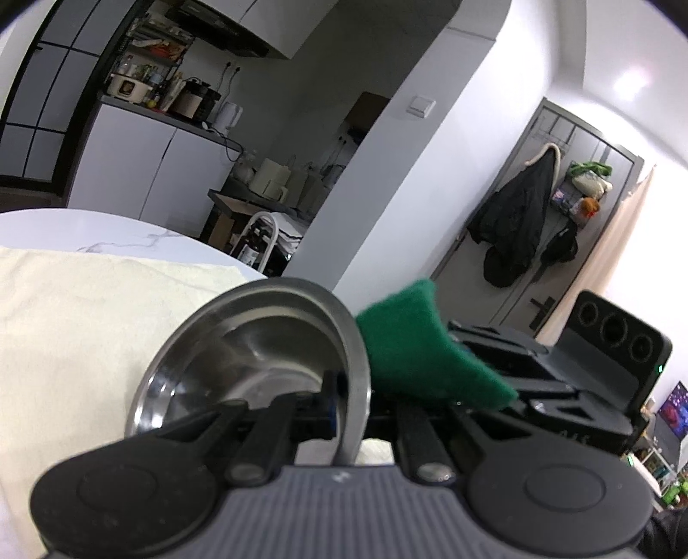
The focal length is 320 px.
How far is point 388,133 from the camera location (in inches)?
41.31

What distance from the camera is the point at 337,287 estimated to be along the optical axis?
117.9 cm

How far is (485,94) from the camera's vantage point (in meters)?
0.986

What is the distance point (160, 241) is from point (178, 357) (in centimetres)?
25.6

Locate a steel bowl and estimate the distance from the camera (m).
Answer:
[258,353], 0.185 m

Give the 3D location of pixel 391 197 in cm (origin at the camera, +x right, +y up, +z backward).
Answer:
(17.9, 36.7, -104.9)

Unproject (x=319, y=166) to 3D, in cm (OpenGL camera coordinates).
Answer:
(-15.0, 101.8, -221.1)

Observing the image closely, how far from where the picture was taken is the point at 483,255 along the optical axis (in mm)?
1674

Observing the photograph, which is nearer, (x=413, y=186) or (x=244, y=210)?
(x=413, y=186)

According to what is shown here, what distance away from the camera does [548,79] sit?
1.250 metres

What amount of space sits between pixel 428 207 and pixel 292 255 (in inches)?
23.77

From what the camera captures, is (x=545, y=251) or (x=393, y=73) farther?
(x=393, y=73)

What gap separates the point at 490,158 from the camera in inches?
54.62

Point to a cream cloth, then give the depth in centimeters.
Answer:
(86, 327), 18.2 centimeters

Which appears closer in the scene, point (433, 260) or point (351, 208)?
point (351, 208)

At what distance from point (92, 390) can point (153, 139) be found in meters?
1.674

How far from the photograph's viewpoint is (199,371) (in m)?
0.182

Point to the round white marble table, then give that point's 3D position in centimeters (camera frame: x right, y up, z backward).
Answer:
[108,228], at (-28.0, 9.1, -30.4)

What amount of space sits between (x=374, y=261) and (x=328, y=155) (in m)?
1.341

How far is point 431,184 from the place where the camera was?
1162mm
